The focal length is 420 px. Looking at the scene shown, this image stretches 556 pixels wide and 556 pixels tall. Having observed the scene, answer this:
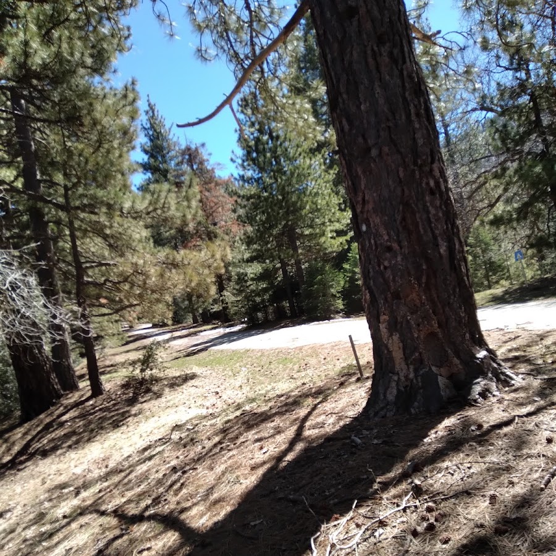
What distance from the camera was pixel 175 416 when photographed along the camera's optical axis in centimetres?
712

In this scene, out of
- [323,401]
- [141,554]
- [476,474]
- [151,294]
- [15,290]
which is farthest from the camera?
[151,294]

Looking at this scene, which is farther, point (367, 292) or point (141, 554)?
point (367, 292)

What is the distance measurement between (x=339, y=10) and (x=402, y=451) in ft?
10.6

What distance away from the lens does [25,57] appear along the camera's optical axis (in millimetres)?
6562

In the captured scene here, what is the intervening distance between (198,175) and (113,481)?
26.2 m

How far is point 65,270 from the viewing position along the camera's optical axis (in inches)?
419

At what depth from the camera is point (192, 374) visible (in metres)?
10.5

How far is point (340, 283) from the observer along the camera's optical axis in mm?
19406

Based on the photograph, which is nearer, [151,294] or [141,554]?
[141,554]

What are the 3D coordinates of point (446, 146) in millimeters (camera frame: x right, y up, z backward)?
(4689, 3660, -11602)

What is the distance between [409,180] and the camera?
10.1 feet

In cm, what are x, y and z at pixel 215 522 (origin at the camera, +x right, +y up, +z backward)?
(-39, -152, -260)

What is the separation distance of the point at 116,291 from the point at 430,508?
9.43m

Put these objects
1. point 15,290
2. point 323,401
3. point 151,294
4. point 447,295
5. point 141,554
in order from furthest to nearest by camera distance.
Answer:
1. point 151,294
2. point 15,290
3. point 323,401
4. point 447,295
5. point 141,554

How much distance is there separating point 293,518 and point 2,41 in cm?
748

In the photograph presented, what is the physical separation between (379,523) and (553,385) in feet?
5.63

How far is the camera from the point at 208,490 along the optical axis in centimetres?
314

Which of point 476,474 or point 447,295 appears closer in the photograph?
point 476,474

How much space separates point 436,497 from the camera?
2.03 metres

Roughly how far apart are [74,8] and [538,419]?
719cm

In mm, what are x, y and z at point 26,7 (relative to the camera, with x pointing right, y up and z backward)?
(-3635, 3921, -6051)

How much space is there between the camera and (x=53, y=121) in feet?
26.1
